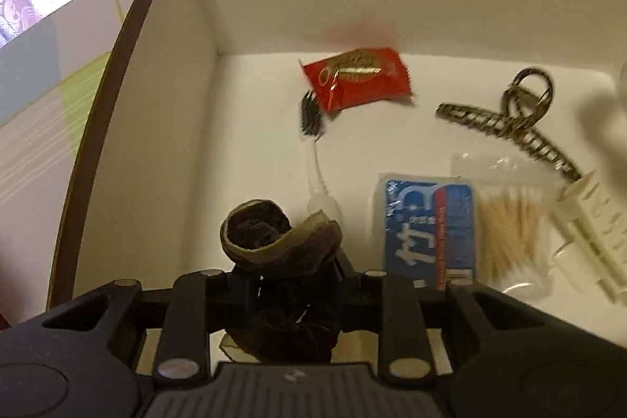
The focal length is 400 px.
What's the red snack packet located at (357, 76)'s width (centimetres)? 3.6 cm
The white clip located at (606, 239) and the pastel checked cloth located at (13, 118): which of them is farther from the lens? the pastel checked cloth
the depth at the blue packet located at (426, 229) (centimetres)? 18.7 cm
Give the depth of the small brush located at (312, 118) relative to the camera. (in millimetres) 239 mm
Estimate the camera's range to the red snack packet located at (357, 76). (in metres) 0.237 m
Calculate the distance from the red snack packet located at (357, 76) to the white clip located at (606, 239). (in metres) 0.178 m
